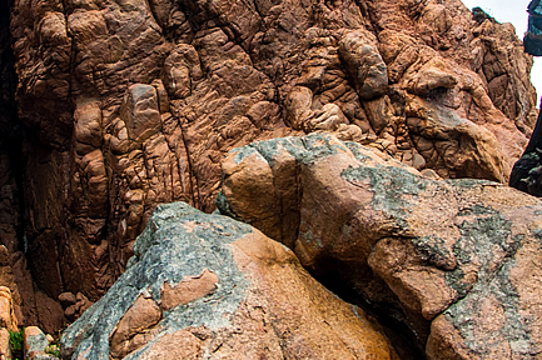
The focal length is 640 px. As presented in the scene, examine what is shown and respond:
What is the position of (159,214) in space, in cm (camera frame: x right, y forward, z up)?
(-196, 1137, -58)

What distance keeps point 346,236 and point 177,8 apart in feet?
45.4

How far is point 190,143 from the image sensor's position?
20237 mm

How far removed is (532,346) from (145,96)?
14.7 m

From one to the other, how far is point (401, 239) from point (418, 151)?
31.0ft

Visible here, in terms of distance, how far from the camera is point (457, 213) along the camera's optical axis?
10.4m

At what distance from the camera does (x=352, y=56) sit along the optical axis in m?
19.7

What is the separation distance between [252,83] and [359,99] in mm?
3569

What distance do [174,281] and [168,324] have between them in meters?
0.71

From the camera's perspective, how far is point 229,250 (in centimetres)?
1017

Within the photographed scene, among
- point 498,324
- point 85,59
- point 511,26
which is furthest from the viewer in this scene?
point 511,26

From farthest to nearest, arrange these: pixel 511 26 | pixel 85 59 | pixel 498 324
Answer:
pixel 511 26
pixel 85 59
pixel 498 324

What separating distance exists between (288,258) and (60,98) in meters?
13.3

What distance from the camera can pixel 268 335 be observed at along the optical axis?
9147 millimetres

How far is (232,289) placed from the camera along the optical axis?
31.0ft

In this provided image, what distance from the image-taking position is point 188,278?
9.54 m

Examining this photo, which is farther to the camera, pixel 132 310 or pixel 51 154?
pixel 51 154

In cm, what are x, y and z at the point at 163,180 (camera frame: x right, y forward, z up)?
(-334, 2000, 1)

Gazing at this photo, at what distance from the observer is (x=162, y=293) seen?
938 cm

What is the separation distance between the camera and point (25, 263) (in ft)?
75.6

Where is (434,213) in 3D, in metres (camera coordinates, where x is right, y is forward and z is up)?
(2.59, 10.34, -0.50)

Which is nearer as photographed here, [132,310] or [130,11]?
[132,310]

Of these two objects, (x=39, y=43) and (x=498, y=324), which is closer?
(x=498, y=324)
